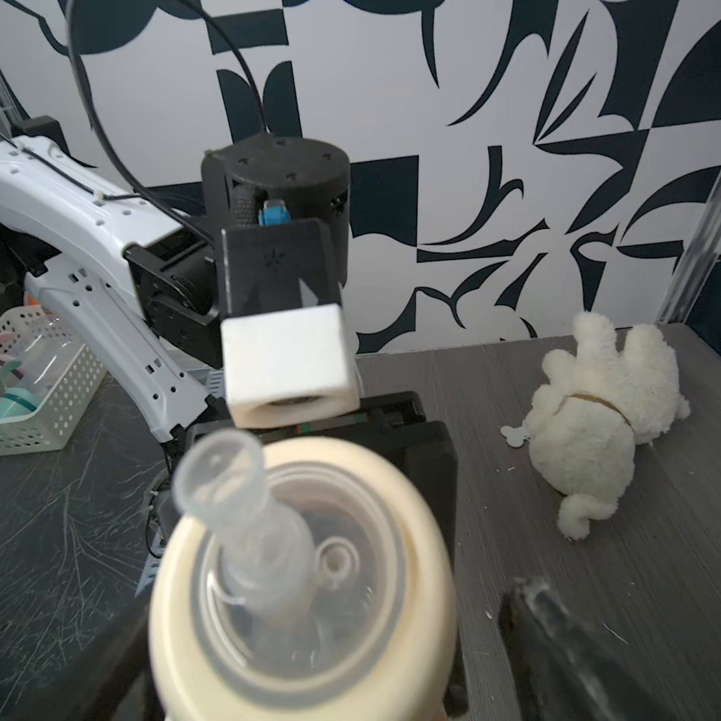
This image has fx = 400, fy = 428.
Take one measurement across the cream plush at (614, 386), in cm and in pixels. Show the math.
Physical span ≈ 23.5 cm
Edge pixels: (546, 478), (658, 329)
Span in pixels = sqrt((658 - 546)^2 + (478 - 329)^2) = 186 px
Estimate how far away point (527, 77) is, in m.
0.536
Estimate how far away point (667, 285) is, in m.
0.733
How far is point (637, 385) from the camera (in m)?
0.487
